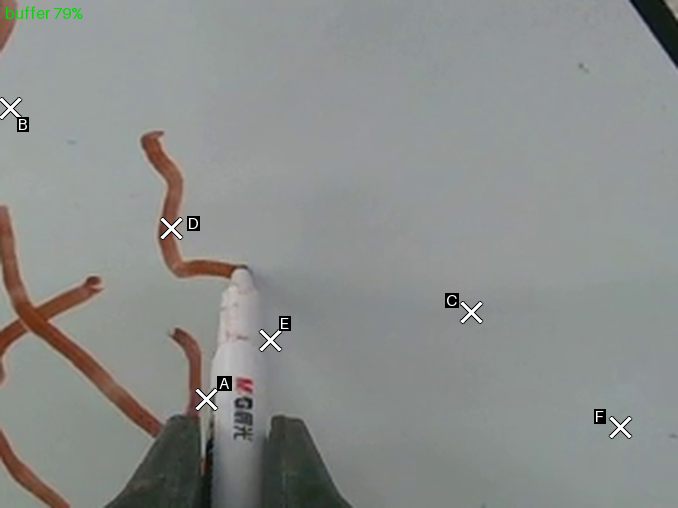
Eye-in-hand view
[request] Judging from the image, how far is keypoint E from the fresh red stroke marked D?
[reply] ~3.2 cm
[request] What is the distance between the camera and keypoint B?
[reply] ~15.8 cm
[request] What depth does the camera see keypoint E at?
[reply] ~18.9 cm
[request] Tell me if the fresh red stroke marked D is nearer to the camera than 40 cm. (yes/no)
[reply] Yes
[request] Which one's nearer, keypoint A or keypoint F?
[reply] Keypoint A
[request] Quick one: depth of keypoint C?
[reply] ~20.3 cm
